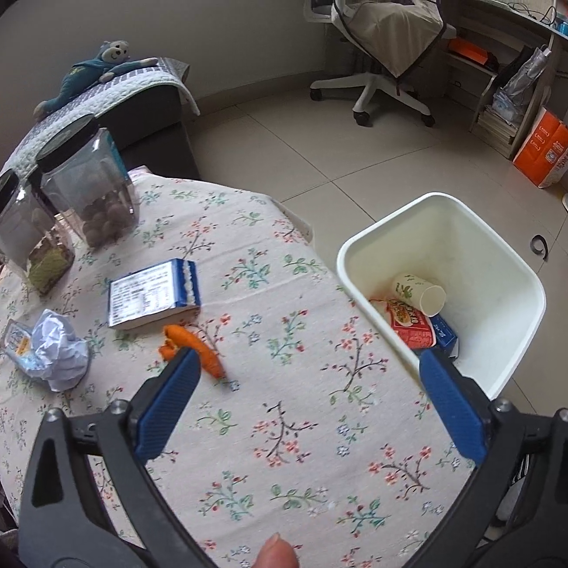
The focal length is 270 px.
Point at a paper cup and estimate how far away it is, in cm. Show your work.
Location: (418, 292)
Opposite edges: (410, 306), (427, 280)
Size in pixels = sqrt((427 - 410)**2 + (306 - 280)**2) = 31 px
Real size ~ 4.9 cm
Distance = focal length * real size / size in pixels = 270 * 4.9 / 31 = 42.7 cm
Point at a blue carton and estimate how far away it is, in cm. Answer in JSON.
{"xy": [445, 334], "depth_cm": 43.7}
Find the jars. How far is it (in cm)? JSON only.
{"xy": [88, 192], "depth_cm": 23.0}
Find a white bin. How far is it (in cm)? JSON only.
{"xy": [517, 279], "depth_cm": 28.6}
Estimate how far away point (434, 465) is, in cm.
16.5
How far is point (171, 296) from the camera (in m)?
0.23
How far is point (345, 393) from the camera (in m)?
0.20
